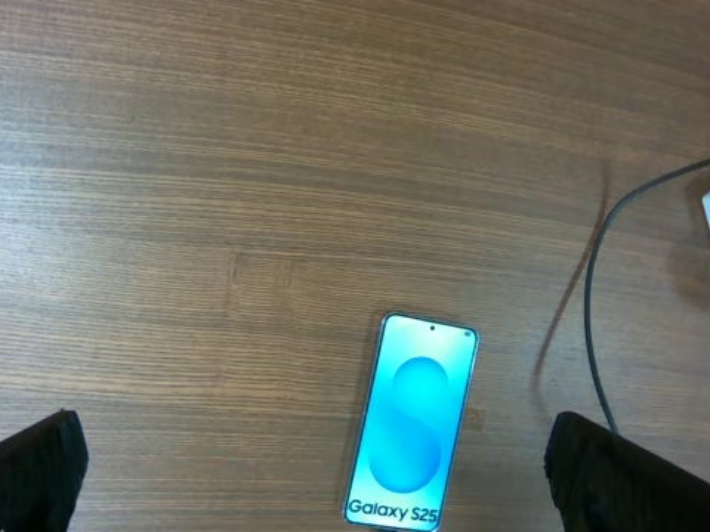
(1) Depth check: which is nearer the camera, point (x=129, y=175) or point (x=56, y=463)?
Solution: Point (x=56, y=463) is the nearer one.
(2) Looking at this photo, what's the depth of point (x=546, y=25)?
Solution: Somewhere near 36.2 cm.
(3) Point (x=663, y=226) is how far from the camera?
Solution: I'd say 38.9 cm.
